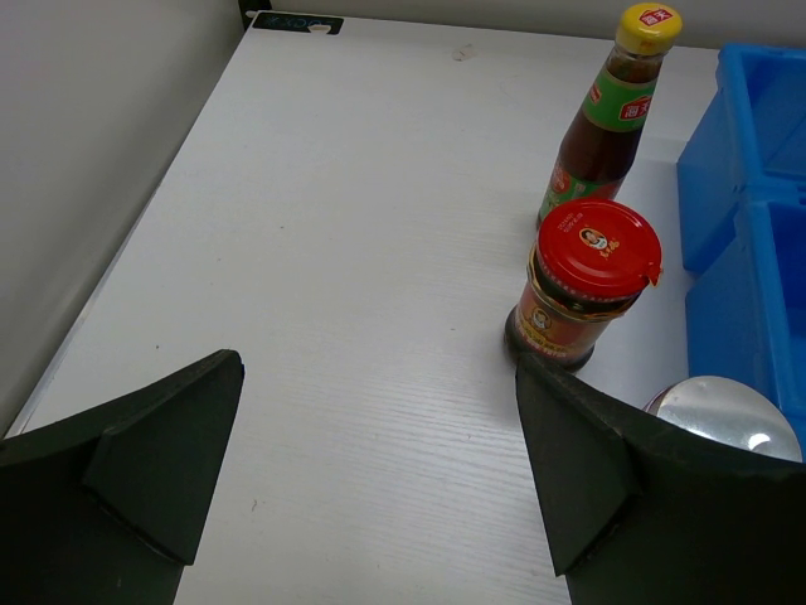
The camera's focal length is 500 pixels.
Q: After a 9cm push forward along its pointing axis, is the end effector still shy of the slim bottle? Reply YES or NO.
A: YES
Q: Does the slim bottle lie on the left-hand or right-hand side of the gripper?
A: Right.
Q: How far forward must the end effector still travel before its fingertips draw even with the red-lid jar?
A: 10.4cm forward.
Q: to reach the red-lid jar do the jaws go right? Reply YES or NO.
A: YES
